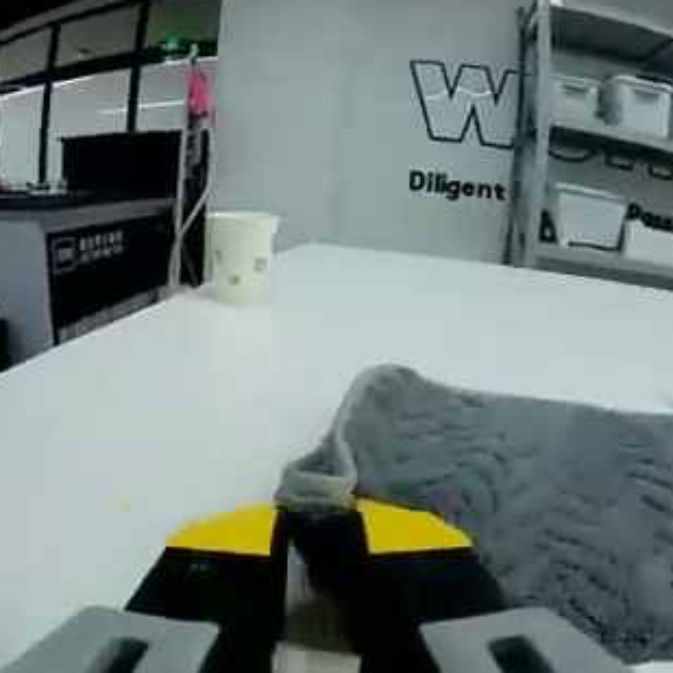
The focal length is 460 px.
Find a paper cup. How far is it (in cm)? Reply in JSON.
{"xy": [240, 253], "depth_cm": 43.3}
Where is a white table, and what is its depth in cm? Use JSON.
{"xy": [44, 478], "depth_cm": 16.2}
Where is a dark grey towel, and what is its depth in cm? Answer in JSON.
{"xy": [654, 499], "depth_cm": 14.0}
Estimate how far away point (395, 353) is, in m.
0.34
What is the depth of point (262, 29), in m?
2.22
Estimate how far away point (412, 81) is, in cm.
228.3
